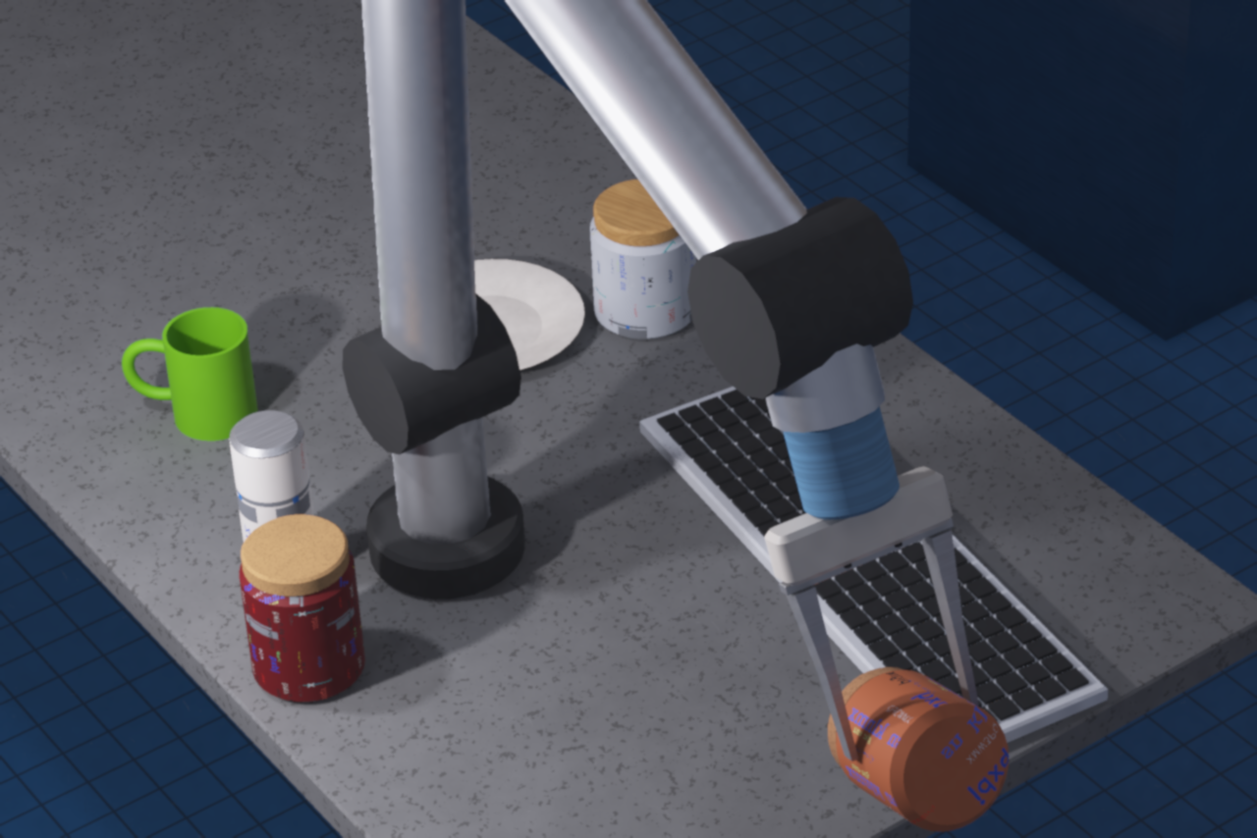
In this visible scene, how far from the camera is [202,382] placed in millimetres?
2639

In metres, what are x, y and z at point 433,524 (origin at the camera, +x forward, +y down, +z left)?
(2.501, 0.076, 0.141)

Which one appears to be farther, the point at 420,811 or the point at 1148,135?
the point at 1148,135

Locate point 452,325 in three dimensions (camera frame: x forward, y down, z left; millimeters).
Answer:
(2391, -65, 122)

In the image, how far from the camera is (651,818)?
233.1 centimetres

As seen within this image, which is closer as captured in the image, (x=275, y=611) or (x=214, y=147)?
(x=275, y=611)

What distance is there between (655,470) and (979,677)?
34.4 cm

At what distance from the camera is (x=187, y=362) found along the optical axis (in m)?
2.630

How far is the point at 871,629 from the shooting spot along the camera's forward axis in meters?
2.448

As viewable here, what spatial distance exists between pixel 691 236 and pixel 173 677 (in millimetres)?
1833

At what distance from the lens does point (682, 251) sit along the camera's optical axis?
8.902 feet

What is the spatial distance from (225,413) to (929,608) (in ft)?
1.895

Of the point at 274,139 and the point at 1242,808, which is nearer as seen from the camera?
the point at 274,139

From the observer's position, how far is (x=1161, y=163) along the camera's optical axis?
397.0 centimetres

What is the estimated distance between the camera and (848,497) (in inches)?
78.20

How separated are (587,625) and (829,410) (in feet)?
1.853

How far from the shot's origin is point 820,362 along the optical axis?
1952 mm
